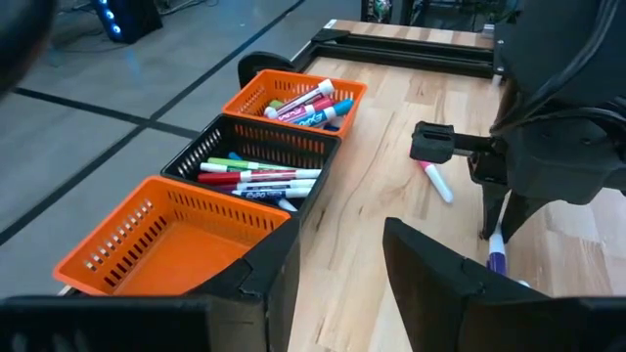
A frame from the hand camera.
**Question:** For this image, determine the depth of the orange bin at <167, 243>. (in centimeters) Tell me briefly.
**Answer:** Seen from the camera, the orange bin at <167, 243> lies at a depth of 31.2 centimeters.

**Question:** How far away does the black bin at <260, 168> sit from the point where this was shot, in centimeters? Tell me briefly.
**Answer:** The z-distance from the camera to the black bin at <260, 168> is 35.3 centimeters.

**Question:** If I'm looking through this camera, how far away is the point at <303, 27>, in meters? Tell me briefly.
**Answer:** Along the camera's viewing axis, the point at <303, 27> is 2.937 meters out.

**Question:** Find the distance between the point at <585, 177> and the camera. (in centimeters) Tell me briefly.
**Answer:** The estimated depth of the point at <585, 177> from the camera is 18.4 centimeters.

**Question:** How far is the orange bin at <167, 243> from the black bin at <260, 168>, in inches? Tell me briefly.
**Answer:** From the orange bin at <167, 243> to the black bin at <260, 168> it is 4.8 inches.

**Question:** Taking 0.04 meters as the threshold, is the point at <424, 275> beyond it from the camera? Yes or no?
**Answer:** Yes.

